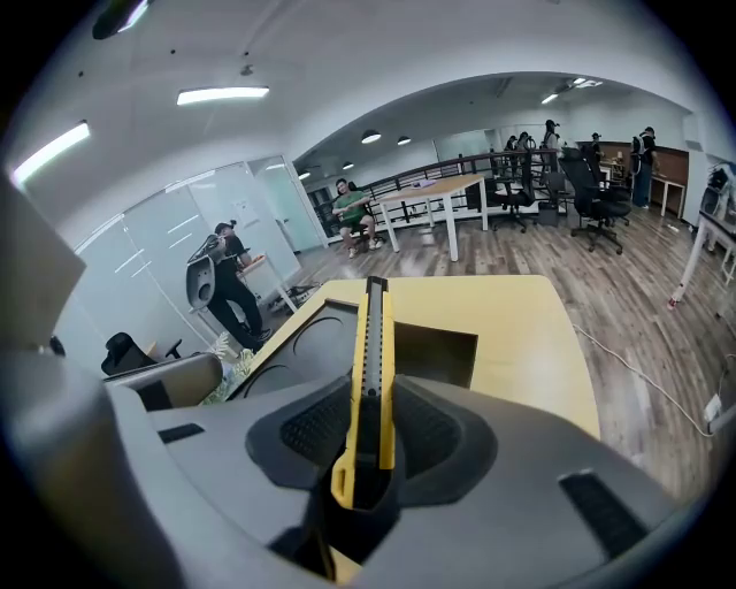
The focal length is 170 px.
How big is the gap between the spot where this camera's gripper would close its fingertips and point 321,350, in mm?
118

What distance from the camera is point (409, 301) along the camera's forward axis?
33.0 centimetres

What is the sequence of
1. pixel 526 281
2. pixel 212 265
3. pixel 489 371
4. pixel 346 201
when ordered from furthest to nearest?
pixel 346 201 → pixel 212 265 → pixel 526 281 → pixel 489 371

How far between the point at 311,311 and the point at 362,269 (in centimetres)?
182.2

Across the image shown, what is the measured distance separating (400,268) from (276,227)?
8.197 ft

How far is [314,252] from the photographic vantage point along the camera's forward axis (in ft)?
13.048

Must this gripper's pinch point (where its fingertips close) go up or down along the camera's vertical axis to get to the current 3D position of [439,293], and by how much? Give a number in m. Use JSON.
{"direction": "up", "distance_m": 0.053}

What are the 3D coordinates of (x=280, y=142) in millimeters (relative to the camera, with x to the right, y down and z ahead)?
(-1888, -3112, 2638)

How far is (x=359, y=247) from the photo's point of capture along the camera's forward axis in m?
2.964

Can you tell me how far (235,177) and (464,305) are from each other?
357.6 cm

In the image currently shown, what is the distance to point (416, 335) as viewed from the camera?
0.196 m

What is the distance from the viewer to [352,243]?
2713mm

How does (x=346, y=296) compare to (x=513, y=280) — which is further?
(x=346, y=296)

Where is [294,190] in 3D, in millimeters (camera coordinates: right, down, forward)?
(-1646, -2208, 3211)

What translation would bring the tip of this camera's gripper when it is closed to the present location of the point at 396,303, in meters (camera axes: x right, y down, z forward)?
(0.054, -0.035, 0.236)

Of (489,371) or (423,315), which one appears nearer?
(489,371)

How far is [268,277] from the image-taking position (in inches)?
107.14

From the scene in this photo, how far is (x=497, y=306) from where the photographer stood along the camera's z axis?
249 millimetres

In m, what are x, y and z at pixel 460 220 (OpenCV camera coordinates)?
(1.398, -1.168, 2.467)

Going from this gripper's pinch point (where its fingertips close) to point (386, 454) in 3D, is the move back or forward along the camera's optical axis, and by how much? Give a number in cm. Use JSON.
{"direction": "back", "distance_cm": 2.7}

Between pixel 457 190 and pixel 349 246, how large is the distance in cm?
182.2

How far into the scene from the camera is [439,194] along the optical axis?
1270 mm

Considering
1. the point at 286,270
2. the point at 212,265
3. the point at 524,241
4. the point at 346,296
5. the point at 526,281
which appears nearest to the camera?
the point at 526,281

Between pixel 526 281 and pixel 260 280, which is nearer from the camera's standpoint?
pixel 526 281

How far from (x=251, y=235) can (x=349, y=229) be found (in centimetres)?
164.5

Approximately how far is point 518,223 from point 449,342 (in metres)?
2.628

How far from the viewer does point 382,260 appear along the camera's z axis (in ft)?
7.242
